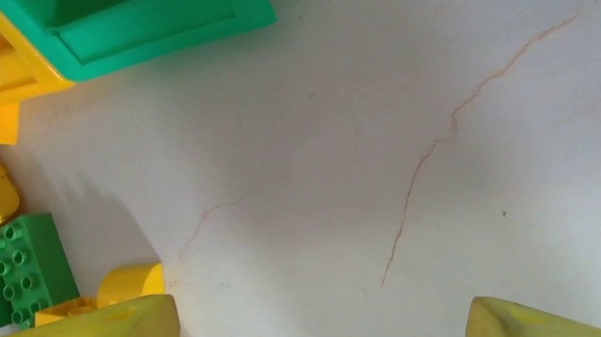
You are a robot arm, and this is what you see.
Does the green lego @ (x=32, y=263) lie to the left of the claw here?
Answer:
yes
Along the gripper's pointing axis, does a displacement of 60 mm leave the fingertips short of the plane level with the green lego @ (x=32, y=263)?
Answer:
yes
